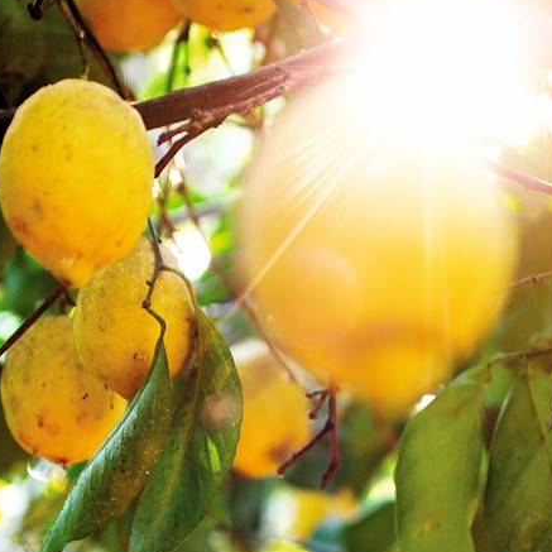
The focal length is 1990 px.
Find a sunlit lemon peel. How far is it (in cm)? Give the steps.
Position in the image: (372, 244)
Edge pixels: (302, 92), (436, 384)
Size in the image = sqrt((436 - 302)^2 + (384 - 92)^2) = 321 px
Physical size ≈ 8.8 cm
Distance = focal length * physical size / size in the image = 1990 * 8.8 / 321 = 54.6 cm
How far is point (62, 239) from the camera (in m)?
0.427
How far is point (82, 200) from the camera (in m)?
0.423
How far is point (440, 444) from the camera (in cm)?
49.2
